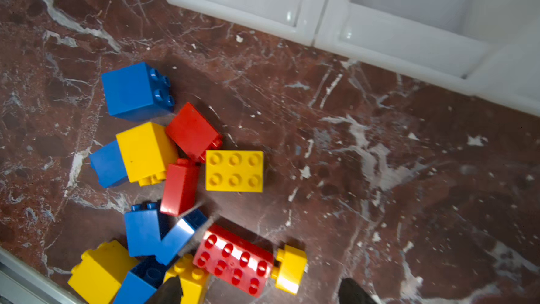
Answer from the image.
On the horizontal axis of the image, the gripper is positioned relative to the blue brick seen at (140, 98) on the right.
From the blue brick seen at (140, 98), the spot where the square yellow brick seen at (148, 149) is lies, in the camera's frame, 0.6 cm right, 3.8 cm down and 0.1 cm forward.
